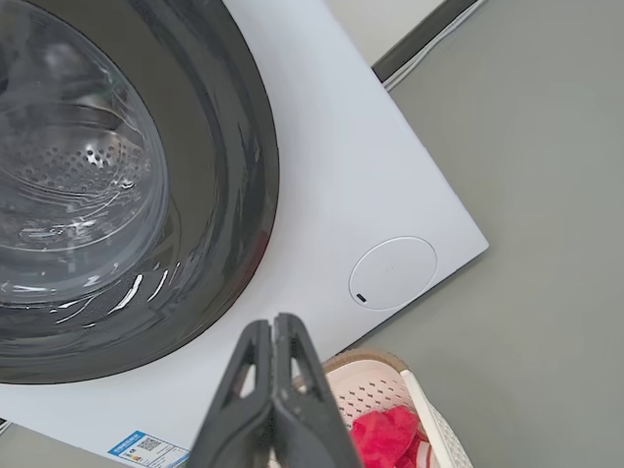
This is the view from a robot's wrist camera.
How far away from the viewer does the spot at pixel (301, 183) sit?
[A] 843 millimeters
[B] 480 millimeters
[B]
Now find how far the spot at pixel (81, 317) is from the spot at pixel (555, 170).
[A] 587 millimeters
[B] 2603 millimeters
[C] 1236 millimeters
[A]
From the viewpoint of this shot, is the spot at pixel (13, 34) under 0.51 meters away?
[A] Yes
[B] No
[A]
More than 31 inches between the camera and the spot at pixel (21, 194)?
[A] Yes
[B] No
[B]
